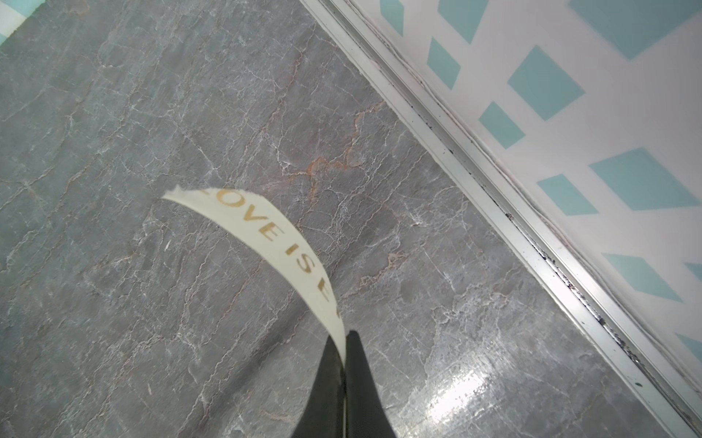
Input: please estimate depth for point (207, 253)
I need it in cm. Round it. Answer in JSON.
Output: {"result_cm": 19}
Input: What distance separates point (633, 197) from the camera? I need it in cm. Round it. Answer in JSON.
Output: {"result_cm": 12}
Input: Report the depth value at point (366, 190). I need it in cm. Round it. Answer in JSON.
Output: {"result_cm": 17}
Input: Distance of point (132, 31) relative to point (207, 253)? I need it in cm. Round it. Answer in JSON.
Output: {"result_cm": 20}
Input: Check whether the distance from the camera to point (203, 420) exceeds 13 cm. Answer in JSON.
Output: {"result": true}
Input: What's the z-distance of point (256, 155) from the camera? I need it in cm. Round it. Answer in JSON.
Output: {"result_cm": 19}
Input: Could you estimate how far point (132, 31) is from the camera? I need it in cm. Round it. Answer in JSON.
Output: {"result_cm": 22}
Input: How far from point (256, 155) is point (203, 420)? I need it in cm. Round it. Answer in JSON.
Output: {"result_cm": 18}
